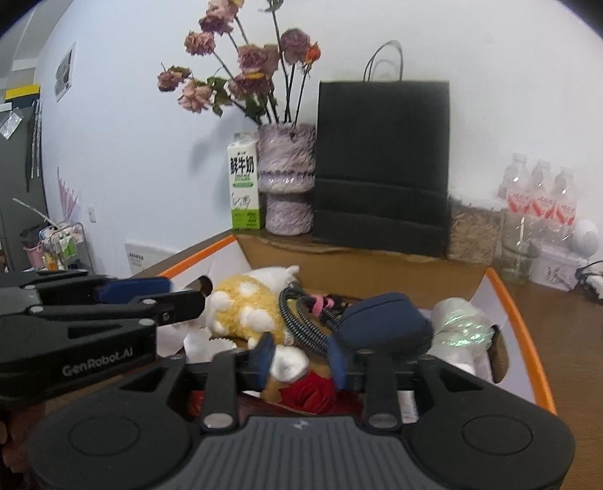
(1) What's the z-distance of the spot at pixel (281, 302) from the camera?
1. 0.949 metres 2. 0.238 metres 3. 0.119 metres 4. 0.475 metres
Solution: 2. 0.238 metres
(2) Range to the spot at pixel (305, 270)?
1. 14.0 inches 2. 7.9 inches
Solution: 1. 14.0 inches
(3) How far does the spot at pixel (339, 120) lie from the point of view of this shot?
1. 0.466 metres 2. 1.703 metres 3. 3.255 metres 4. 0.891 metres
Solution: 1. 0.466 metres
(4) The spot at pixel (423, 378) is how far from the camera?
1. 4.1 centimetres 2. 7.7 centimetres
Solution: 2. 7.7 centimetres
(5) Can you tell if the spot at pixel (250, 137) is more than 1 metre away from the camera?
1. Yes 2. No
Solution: 2. No
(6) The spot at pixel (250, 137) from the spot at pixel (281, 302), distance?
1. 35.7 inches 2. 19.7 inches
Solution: 2. 19.7 inches
